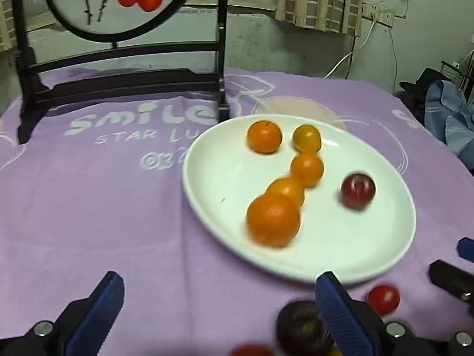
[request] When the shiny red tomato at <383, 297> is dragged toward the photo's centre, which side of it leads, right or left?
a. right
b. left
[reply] b. left
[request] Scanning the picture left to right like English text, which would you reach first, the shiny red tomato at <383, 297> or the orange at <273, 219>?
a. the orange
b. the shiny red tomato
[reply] a. the orange
